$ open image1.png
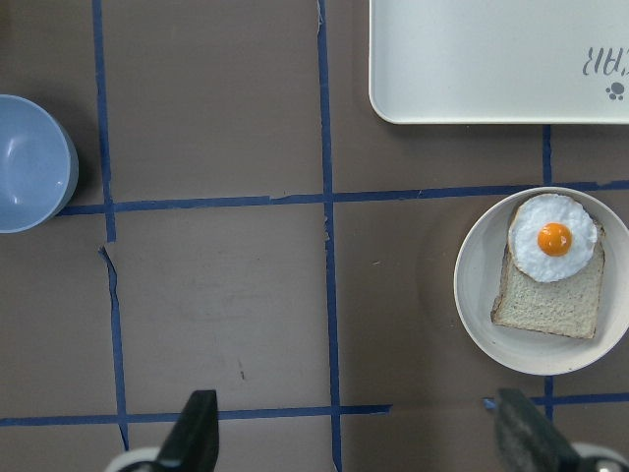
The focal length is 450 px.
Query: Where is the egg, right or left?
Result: right
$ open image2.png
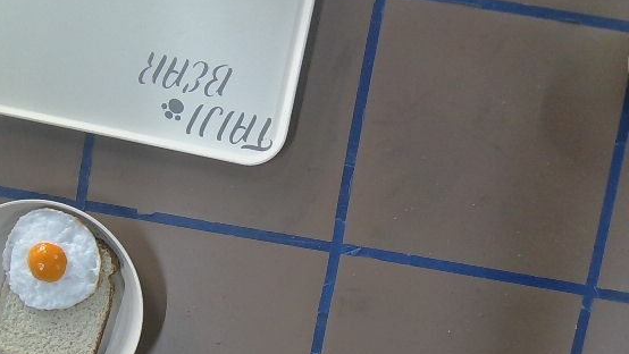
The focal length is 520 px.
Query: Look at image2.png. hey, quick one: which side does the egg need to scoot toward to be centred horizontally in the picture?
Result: right
